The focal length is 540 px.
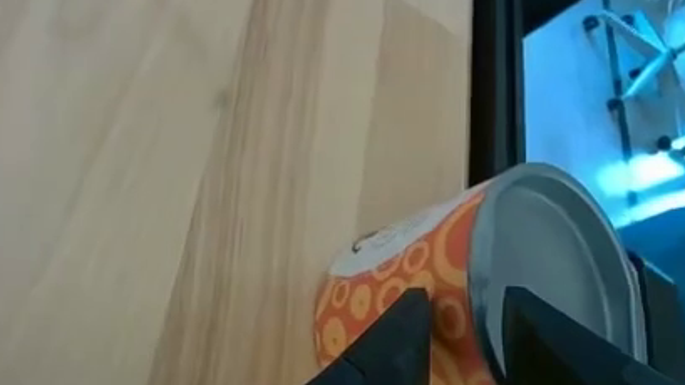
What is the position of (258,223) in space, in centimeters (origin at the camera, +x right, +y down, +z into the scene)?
(-2.1, 0.8, 14.5)

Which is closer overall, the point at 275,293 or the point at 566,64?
the point at 275,293

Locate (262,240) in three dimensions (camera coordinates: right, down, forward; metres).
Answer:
(-0.020, 0.012, 0.143)

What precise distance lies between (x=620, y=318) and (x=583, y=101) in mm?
2203

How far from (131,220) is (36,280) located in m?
0.022

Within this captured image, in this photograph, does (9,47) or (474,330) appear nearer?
(474,330)

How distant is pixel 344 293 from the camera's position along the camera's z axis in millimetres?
137

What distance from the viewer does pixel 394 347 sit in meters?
0.075

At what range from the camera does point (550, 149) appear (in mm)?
1846

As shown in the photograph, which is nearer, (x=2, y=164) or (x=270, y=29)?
(x=2, y=164)

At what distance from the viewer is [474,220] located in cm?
10.9

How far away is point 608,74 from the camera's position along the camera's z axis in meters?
2.329

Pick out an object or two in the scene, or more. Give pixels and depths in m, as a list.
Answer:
- orange patterned can (453, 362): 0.105 m
- black frame rail (489, 61): 0.223 m

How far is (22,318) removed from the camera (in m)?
0.110

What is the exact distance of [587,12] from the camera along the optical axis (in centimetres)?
238.7

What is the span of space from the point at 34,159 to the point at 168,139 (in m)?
0.029

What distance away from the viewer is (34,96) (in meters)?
0.126

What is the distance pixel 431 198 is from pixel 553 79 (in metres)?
2.024
